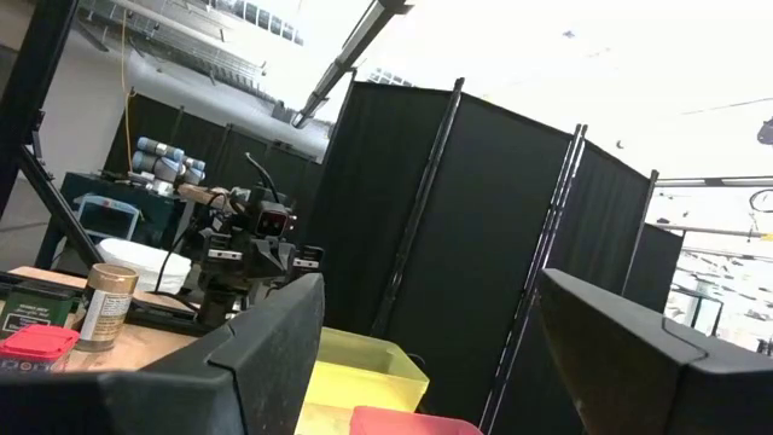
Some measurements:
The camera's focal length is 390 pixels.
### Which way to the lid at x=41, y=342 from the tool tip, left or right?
That's left.

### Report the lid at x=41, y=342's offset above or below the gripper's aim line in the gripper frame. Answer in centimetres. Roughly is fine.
Go 19 cm down.

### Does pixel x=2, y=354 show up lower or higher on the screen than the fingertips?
Pixel x=2, y=354 is lower in the shot.

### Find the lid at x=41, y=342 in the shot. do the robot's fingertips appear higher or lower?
In the shot, the robot's fingertips appear higher than the lid at x=41, y=342.

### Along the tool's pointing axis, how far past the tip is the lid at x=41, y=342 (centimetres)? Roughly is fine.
Estimated 21 cm.

